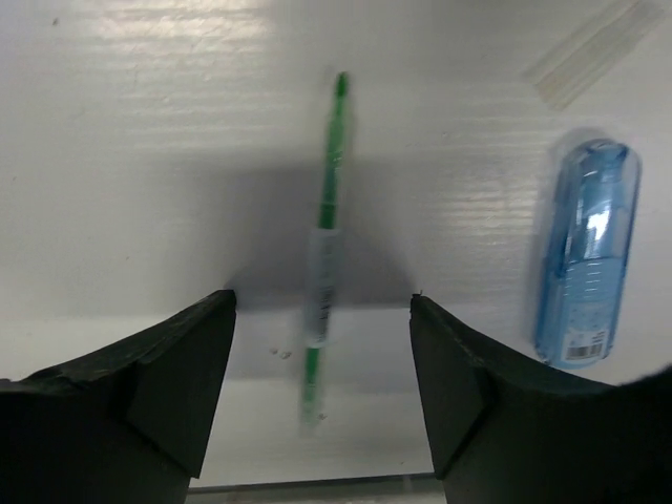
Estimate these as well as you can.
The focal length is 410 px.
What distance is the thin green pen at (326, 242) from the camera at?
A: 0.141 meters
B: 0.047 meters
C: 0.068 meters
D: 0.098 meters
A: 0.141 meters
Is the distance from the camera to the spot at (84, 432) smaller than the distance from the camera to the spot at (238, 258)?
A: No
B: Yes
B: Yes
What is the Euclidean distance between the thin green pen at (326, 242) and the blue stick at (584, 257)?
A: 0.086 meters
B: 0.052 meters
A: 0.086 meters
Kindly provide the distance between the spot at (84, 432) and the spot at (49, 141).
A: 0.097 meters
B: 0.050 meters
A: 0.097 meters
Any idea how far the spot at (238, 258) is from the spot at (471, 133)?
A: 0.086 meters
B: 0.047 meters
A: 0.086 meters
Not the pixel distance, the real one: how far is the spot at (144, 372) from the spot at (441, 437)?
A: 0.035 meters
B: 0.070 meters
B: 0.070 meters
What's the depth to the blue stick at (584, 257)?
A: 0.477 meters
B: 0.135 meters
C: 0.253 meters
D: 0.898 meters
B: 0.135 meters
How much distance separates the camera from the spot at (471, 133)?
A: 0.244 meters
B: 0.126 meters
B: 0.126 meters
